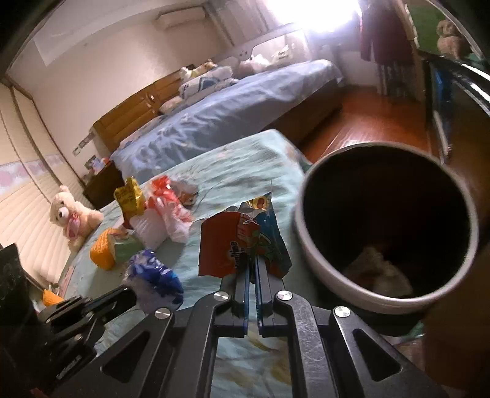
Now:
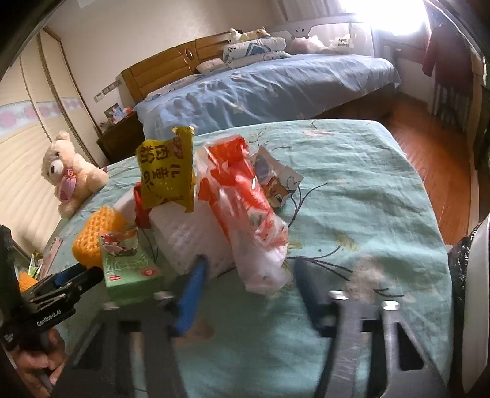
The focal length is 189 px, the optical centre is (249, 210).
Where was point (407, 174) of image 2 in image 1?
[272, 159]
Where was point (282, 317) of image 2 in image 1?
[188, 247]
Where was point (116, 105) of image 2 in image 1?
[94, 156]
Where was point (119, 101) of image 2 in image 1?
[96, 152]
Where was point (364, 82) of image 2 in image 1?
[299, 90]
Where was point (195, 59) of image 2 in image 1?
[157, 101]
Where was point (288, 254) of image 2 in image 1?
[193, 220]
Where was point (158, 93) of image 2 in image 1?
[129, 140]
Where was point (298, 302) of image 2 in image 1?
[196, 239]
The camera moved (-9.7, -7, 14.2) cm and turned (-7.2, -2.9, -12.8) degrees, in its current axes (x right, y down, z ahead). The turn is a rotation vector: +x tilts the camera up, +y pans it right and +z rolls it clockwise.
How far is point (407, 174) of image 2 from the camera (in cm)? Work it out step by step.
Match in image 1: (272, 159)
Lens distortion: too large to triangulate
Depth by eye ≈ 15.1 cm
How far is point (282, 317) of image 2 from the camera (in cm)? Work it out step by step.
Match in image 1: (188, 247)
Lens distortion: too large to triangulate
Depth by eye ≈ 11.0 cm
